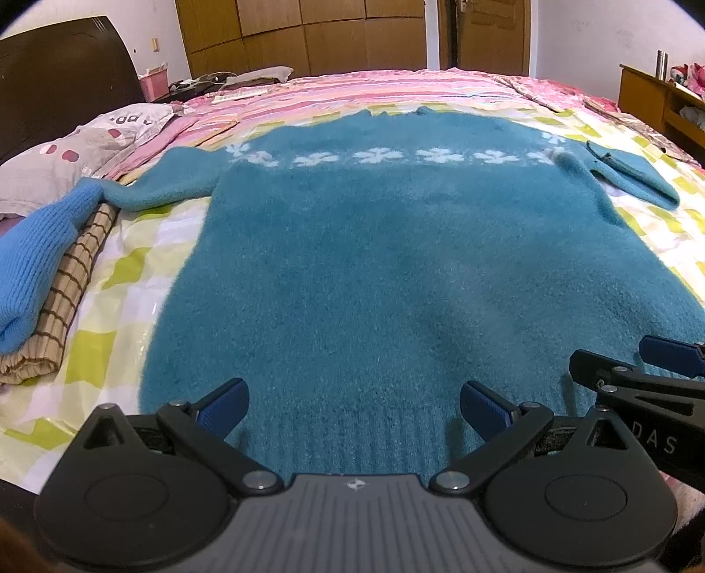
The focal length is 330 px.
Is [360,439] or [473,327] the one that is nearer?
[360,439]

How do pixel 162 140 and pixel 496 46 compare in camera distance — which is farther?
pixel 496 46

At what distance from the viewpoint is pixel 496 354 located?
17.1 cm

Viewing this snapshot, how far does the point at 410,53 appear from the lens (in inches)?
69.58

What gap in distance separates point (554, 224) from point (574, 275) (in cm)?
6.7

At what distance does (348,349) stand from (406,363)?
0.034 meters

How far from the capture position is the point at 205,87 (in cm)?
115.9

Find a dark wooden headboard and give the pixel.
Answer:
(66,75)

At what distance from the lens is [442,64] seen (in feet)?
7.223

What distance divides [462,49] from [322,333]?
9.698 ft

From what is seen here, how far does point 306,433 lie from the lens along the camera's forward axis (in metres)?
0.156

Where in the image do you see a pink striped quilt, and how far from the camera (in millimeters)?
(375,88), 752 millimeters

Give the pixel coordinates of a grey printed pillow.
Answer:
(75, 154)

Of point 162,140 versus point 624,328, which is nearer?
point 624,328

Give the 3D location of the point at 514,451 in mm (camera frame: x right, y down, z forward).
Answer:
(39, 35, 68)

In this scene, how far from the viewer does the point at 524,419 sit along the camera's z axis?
0.083 meters

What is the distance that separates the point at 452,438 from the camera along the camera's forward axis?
5.76 inches

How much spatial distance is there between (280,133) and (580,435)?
1.584 feet

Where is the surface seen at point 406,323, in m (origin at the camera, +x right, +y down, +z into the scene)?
(0.031, 0.011, 0.193)

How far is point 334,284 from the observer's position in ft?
0.722
